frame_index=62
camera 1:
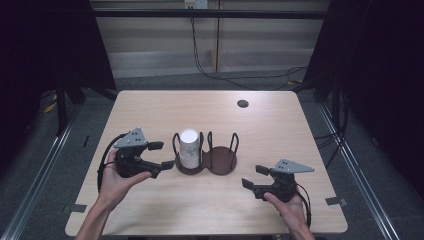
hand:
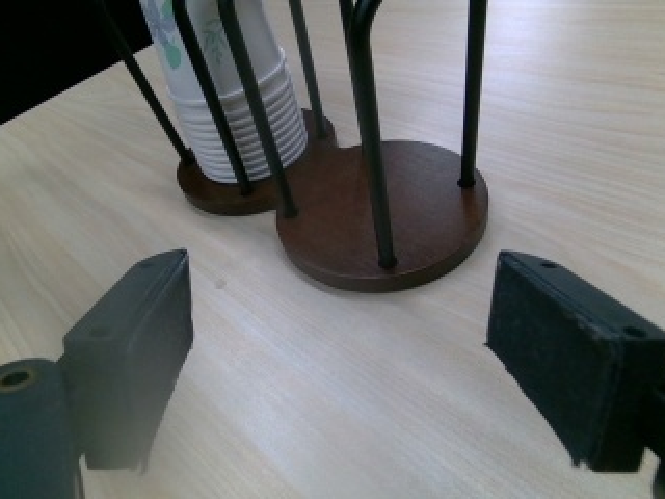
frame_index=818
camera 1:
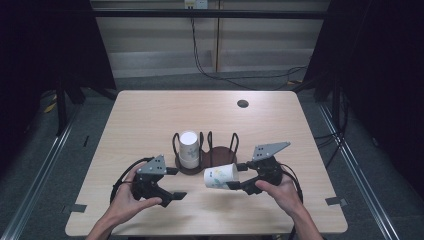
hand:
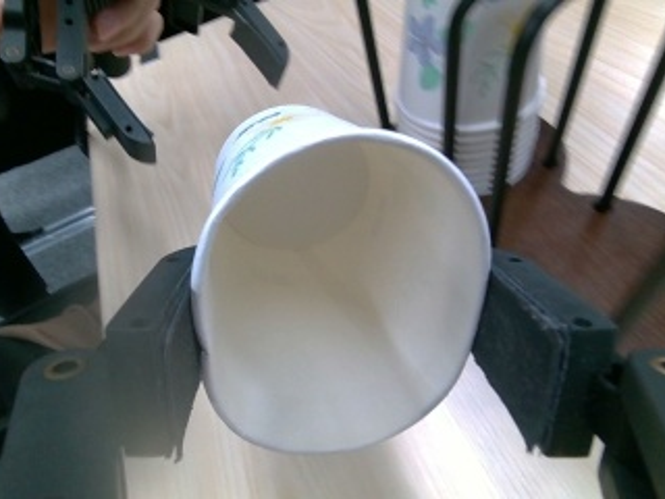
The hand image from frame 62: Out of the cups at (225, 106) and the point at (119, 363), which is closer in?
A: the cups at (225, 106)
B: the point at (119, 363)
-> B: the point at (119, 363)
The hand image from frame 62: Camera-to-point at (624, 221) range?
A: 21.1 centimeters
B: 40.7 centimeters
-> A: 21.1 centimeters
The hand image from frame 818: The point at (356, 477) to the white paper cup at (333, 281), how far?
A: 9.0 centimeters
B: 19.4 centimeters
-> A: 9.0 centimeters
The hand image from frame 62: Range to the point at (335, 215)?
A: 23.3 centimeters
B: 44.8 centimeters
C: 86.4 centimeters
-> A: 23.3 centimeters
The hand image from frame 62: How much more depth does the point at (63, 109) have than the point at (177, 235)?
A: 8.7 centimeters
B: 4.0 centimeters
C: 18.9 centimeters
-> C: 18.9 centimeters
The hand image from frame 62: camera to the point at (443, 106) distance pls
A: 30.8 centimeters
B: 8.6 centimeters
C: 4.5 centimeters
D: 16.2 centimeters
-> A: 30.8 centimeters
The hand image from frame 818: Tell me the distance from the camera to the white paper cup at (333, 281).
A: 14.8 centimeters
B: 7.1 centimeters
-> A: 14.8 centimeters
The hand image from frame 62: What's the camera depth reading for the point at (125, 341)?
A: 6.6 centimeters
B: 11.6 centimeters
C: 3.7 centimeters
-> A: 6.6 centimeters
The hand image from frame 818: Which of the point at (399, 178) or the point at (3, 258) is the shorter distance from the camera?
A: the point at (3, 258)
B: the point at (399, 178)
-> B: the point at (399, 178)
